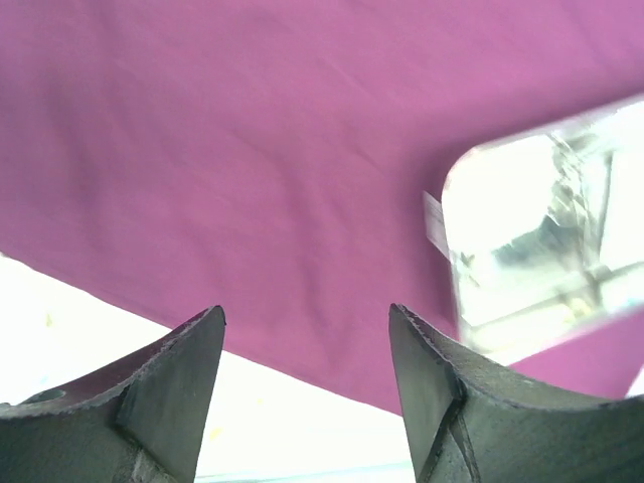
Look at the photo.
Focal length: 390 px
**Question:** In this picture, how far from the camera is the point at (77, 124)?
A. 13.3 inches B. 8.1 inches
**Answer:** B.

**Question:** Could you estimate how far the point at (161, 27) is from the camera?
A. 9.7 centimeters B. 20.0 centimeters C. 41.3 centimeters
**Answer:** B.

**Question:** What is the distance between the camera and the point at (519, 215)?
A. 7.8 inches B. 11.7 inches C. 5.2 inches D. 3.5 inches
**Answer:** B.

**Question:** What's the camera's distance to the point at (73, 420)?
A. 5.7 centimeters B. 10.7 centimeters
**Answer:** A.

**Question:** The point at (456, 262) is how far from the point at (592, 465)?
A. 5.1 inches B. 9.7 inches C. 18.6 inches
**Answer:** B.

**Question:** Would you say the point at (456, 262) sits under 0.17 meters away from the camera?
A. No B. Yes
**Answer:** A.

